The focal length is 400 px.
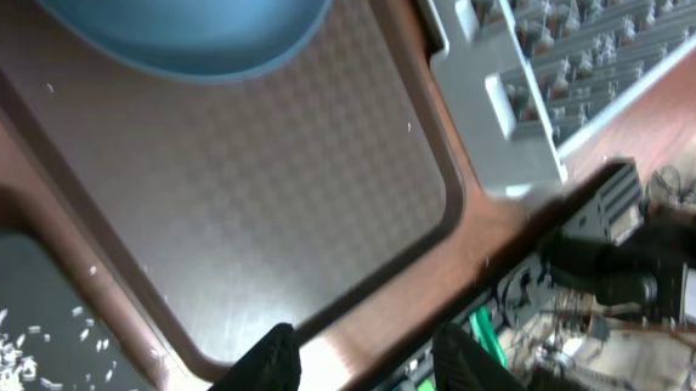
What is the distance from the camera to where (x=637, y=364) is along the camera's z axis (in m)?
1.950

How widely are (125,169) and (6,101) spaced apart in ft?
0.249

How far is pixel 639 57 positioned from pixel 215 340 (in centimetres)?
57.7

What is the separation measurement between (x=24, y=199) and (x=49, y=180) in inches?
0.72

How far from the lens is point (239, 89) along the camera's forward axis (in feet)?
1.033

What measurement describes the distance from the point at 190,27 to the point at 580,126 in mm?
392

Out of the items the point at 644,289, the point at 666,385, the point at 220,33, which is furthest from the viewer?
the point at 666,385

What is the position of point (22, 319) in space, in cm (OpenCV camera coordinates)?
(-21.1, 8.1, 26.0)

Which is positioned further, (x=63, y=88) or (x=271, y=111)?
(x=271, y=111)

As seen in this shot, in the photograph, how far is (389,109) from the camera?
37.3 cm

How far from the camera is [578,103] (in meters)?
0.436

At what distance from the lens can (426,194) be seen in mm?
396

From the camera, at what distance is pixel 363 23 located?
1.176ft

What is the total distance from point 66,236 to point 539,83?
0.481 meters

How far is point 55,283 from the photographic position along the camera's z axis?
0.267 meters

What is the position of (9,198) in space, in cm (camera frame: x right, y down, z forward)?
(-21.6, 0.2, 25.7)

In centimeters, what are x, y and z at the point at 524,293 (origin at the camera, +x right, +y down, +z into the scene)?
(19.9, 11.0, 43.4)

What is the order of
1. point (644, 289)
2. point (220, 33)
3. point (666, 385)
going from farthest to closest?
point (666, 385) → point (644, 289) → point (220, 33)

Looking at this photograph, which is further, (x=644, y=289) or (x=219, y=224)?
(x=644, y=289)

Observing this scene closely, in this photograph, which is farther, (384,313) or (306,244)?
(384,313)

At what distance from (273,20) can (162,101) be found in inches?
4.18

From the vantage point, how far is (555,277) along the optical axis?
0.446 metres

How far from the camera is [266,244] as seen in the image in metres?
0.328
